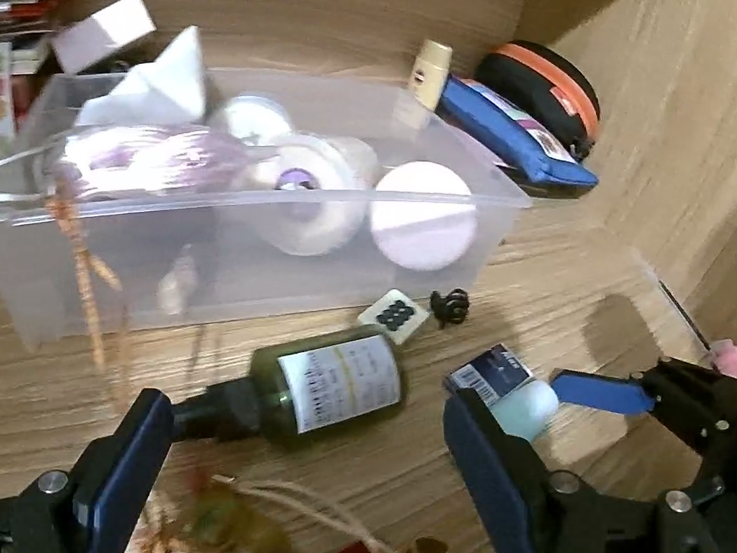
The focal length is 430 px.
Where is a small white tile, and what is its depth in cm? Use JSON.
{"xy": [396, 314], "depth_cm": 21.1}
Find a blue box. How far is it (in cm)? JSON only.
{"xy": [489, 374], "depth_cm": 20.2}
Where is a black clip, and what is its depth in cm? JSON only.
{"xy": [452, 307], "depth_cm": 22.7}
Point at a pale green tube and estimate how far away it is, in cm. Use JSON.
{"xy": [524, 408], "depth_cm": 18.1}
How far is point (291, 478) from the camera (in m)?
0.156
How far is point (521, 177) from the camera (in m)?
0.384
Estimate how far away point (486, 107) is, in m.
0.381
